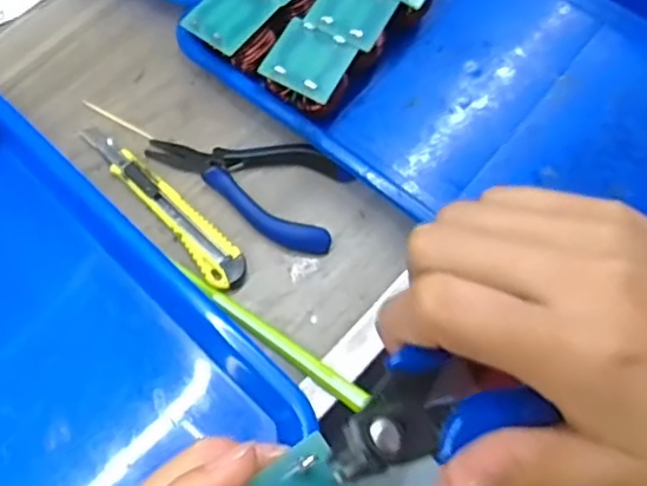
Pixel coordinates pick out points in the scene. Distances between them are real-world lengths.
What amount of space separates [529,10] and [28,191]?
1.179ft

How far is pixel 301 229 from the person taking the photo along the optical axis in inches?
15.71

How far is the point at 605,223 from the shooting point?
198 mm

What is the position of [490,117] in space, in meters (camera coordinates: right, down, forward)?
(0.105, -0.083, 0.437)

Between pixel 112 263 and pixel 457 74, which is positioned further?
pixel 457 74

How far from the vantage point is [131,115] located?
1.406 ft

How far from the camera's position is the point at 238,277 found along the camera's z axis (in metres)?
0.384

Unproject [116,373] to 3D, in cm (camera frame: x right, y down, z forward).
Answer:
(-11.6, 7.0, 37.2)

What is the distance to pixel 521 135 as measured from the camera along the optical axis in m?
0.434

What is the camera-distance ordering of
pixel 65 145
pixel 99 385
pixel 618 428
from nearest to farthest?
pixel 618 428, pixel 99 385, pixel 65 145

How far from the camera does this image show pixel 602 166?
16.87 inches

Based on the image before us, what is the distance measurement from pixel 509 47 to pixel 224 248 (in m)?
0.238

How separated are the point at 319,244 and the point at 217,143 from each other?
9.6 cm

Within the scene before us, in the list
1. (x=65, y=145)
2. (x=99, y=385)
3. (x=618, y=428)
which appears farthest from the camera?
(x=65, y=145)

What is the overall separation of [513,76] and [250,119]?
0.577 feet

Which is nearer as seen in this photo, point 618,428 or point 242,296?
point 618,428

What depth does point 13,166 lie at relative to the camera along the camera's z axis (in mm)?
403

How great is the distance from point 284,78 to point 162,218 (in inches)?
4.37

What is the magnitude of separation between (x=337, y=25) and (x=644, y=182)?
0.208m

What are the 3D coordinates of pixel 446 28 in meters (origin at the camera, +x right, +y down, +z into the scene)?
(0.083, -0.148, 0.457)

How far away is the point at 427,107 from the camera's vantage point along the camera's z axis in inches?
17.27

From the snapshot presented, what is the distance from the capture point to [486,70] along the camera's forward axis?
44.8cm

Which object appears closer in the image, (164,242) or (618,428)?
(618,428)
